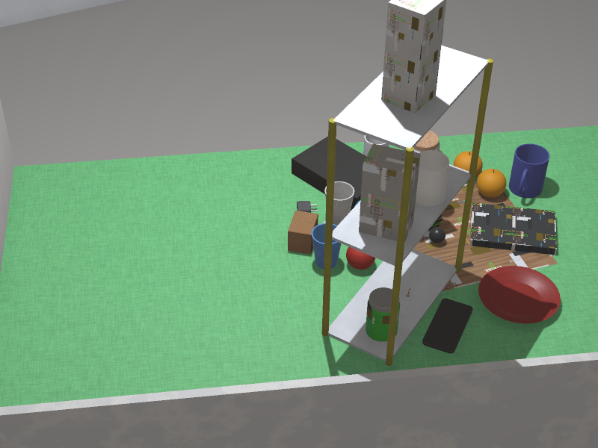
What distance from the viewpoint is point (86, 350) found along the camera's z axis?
2212 mm

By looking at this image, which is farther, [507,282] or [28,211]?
[28,211]

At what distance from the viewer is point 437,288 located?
92.52 inches

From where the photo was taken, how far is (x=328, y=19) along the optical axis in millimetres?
4745

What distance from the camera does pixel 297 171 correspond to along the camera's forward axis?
2.65m

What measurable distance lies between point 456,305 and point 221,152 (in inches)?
31.27

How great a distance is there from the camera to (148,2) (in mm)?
4851

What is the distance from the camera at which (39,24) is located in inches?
184.93

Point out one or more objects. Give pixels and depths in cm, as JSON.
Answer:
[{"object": "mug", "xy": [432, 178], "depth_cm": 208.1}, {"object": "jar", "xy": [380, 314], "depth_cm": 216.7}]

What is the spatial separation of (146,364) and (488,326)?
74.9cm

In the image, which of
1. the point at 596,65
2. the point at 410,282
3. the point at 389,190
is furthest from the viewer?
the point at 596,65

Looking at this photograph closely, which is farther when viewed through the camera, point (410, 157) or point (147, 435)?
point (147, 435)

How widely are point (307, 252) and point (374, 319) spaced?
322 millimetres

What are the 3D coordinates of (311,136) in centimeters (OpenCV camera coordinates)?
(4.9, -34.7, 407.4)

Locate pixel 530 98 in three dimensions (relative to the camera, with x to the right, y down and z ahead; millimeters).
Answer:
(959, -519, 4278)

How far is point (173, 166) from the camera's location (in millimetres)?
2689

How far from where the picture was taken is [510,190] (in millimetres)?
2622

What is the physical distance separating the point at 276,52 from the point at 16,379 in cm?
265.9
